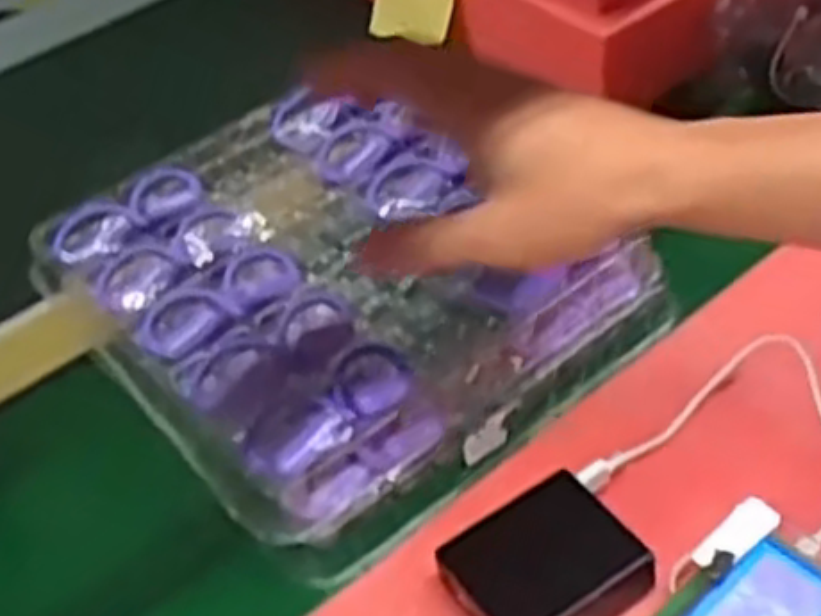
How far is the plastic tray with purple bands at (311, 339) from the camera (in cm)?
66.3
